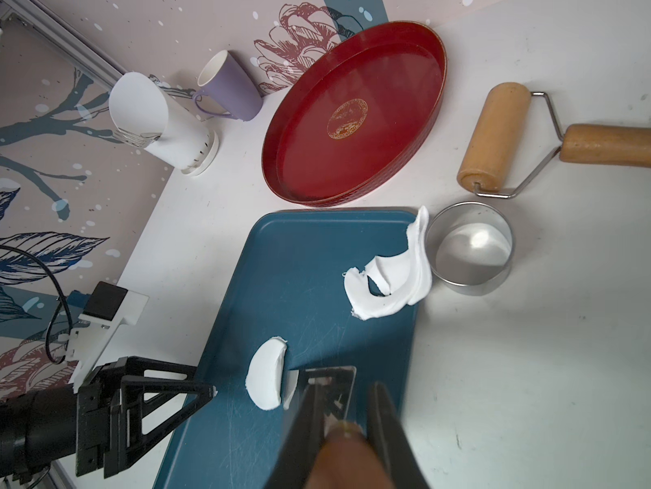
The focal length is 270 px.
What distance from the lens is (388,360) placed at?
0.242 metres

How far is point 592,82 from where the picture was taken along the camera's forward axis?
0.237m

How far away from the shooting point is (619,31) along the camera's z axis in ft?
0.786

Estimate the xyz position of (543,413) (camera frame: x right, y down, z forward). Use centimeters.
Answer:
(15.0, 10.8, 17.7)

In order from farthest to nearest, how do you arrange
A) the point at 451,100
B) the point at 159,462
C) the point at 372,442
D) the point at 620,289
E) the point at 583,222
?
the point at 159,462 > the point at 451,100 > the point at 583,222 > the point at 620,289 > the point at 372,442

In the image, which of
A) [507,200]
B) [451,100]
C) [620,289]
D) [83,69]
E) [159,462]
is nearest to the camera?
[620,289]

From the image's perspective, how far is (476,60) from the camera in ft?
1.063

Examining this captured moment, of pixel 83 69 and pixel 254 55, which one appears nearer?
pixel 254 55

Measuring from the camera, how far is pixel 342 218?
1.103 ft

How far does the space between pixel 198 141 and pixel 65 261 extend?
1.247 ft

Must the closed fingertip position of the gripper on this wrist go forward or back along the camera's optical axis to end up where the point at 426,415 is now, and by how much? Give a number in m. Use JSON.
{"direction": "forward", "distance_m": 0.121}

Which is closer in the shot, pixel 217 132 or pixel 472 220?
pixel 472 220

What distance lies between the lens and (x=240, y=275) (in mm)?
404

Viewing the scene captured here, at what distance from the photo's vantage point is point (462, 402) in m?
0.206

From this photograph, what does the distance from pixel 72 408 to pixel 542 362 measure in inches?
15.23

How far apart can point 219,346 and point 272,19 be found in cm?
50.0

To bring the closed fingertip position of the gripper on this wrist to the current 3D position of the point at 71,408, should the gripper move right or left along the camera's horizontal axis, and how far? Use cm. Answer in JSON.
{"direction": "left", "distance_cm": 22.8}

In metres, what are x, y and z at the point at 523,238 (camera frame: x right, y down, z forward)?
(0.171, -0.005, 0.223)

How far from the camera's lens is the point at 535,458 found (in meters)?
0.172

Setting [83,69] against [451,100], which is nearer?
[451,100]

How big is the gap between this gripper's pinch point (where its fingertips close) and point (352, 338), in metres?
0.179

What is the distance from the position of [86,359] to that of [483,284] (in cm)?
35.1

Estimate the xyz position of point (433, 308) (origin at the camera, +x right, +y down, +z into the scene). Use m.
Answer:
(0.099, 0.054, 0.243)

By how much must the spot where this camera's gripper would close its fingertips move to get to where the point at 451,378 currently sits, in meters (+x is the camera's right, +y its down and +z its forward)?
(0.094, 0.051, 0.120)

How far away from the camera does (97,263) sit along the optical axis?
0.677 meters

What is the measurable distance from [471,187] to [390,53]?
281mm

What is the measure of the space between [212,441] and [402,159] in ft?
1.202
